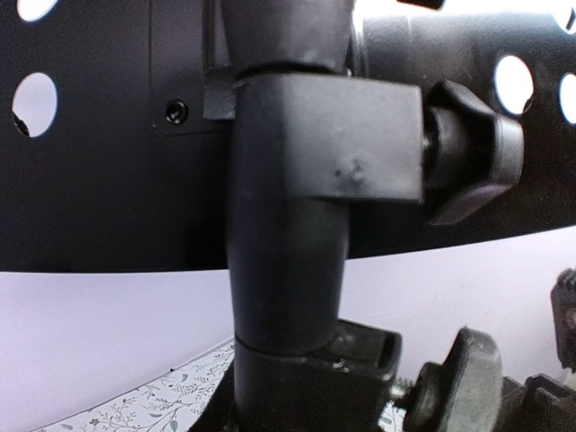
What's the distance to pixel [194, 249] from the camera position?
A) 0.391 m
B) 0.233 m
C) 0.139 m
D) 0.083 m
D) 0.083 m
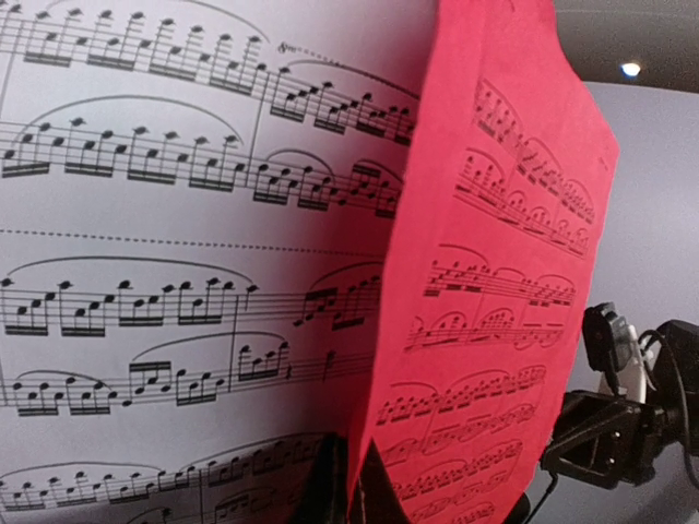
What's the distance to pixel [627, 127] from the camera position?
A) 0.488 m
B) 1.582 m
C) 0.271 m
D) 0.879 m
A) 0.488 m
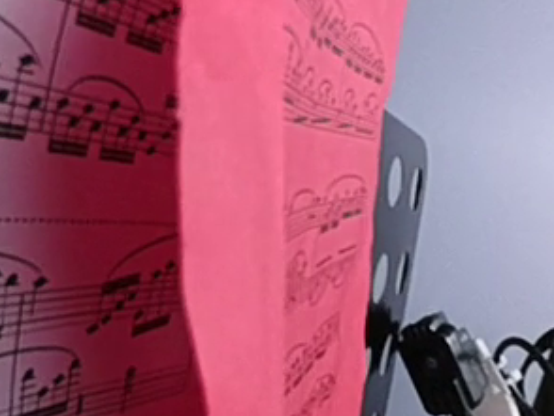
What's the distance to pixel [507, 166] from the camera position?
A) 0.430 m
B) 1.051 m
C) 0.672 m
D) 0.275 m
C) 0.672 m
